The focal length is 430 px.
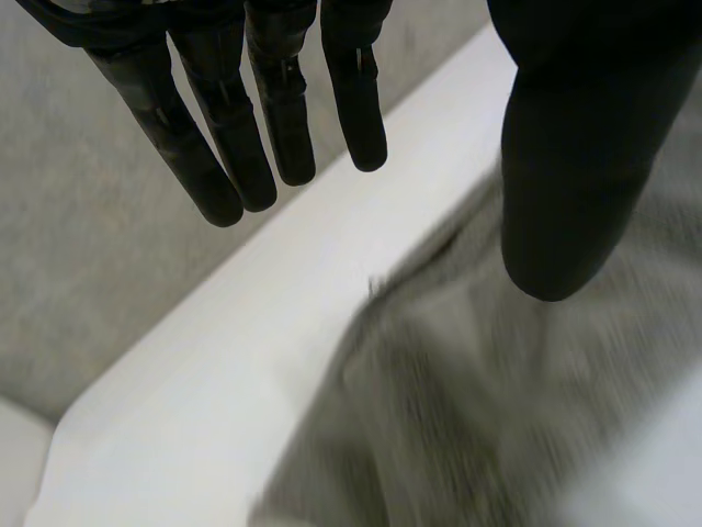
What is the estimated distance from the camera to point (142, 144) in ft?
1.95

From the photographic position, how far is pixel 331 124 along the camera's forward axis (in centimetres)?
74.0

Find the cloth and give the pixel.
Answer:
[473, 406]
